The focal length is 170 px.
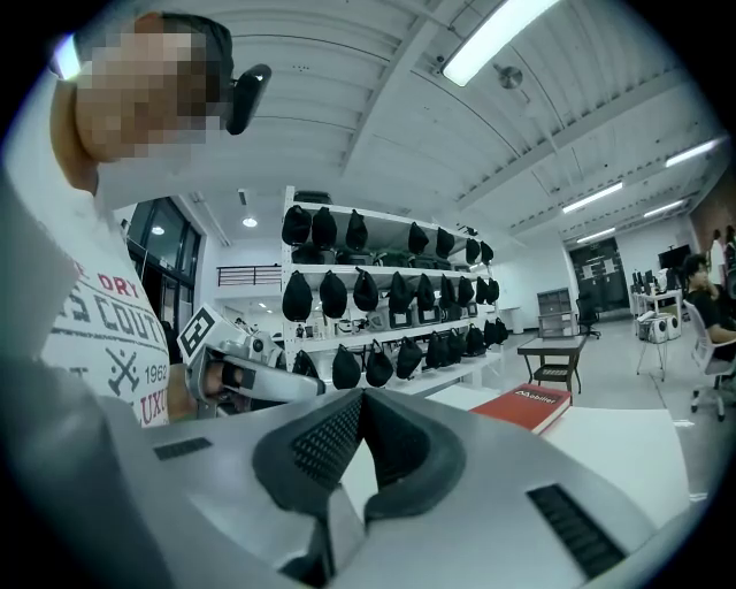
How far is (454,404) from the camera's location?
0.54 metres

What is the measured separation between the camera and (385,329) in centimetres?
121.8

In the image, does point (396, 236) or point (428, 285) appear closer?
point (428, 285)

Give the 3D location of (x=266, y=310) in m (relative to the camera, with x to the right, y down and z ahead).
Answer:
(-4.129, 0.393, 6.309)

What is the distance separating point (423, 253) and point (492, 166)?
1.77 metres

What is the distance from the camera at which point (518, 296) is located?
12.740 ft

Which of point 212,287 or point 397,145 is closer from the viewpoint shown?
point 397,145

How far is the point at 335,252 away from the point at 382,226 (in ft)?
1.40

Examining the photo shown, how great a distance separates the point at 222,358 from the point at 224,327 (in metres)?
0.04

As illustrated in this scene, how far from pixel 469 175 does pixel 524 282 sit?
3.52m

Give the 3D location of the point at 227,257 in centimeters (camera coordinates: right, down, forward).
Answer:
(-525.7, -158.6, 523.9)

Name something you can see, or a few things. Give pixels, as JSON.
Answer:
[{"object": "red book", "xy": [523, 408]}]

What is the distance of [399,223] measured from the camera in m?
1.26

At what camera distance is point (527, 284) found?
365.7 cm

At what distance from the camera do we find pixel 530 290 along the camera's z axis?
3.58 metres

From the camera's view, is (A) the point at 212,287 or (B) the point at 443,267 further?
(A) the point at 212,287

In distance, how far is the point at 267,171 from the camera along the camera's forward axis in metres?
1.55

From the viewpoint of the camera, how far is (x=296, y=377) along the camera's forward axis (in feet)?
0.50
